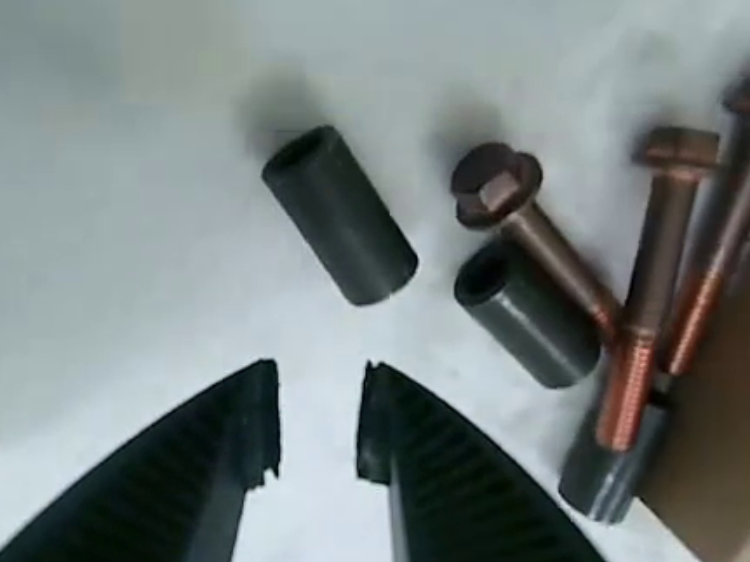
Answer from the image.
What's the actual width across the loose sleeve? 0.7 in
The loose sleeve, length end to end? 1.6 in
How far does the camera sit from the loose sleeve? 6.3 in
